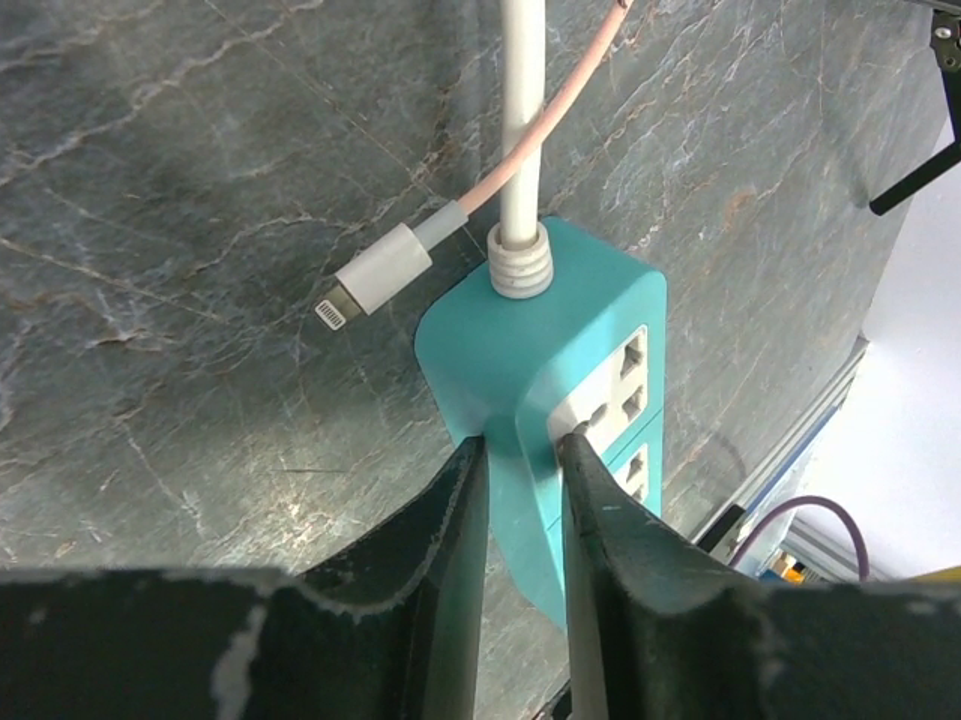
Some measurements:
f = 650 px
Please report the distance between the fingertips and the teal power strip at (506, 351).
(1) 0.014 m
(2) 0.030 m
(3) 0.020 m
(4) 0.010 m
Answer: 2
